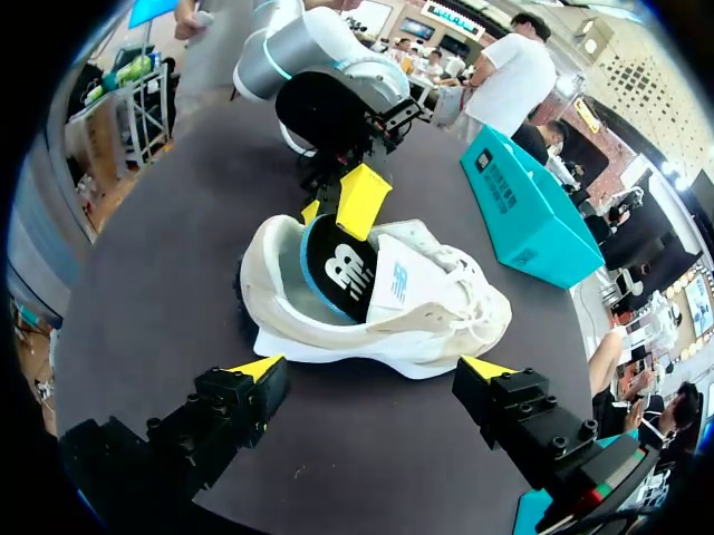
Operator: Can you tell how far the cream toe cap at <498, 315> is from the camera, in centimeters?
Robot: Around 22.3 centimeters
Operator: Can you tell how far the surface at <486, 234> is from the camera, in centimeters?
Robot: Around 42.0 centimeters
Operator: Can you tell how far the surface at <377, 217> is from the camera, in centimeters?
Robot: Around 33.0 centimeters
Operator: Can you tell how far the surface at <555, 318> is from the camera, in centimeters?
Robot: Around 38.2 centimeters
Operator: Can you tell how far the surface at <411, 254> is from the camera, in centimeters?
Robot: Around 17.1 centimeters
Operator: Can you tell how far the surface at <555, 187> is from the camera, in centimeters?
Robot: Around 52.5 centimeters
